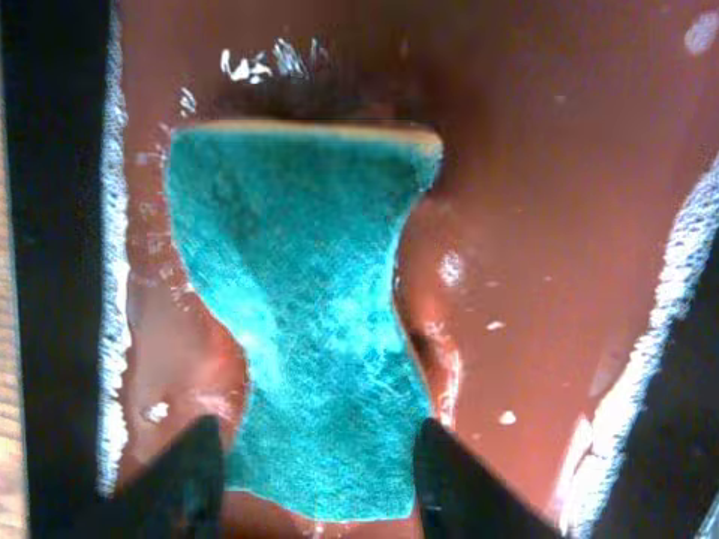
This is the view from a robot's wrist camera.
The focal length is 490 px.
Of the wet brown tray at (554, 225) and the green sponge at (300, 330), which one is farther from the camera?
the wet brown tray
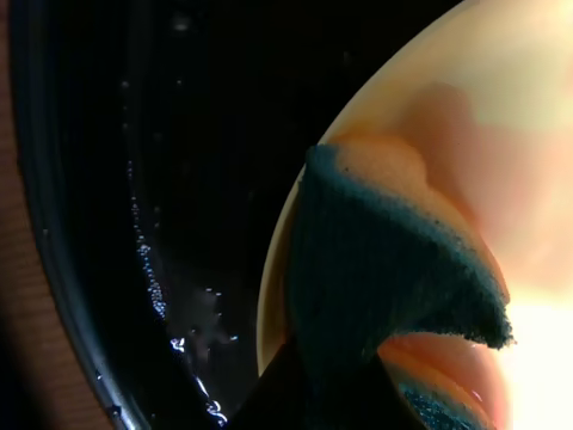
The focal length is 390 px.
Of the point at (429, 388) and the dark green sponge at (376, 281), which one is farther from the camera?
the point at (429, 388)
